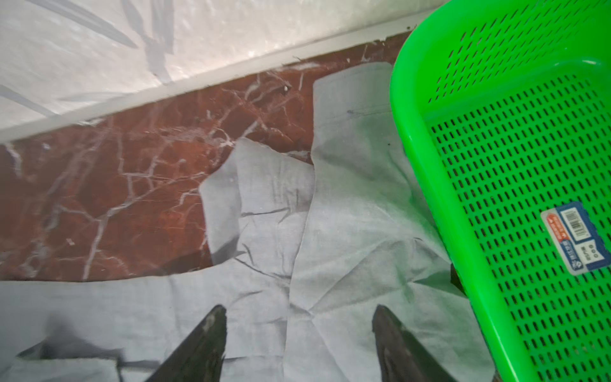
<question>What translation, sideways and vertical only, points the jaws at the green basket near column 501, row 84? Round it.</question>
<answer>Right 21 cm / up 8 cm</answer>
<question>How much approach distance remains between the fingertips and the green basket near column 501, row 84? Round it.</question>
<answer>18 cm</answer>
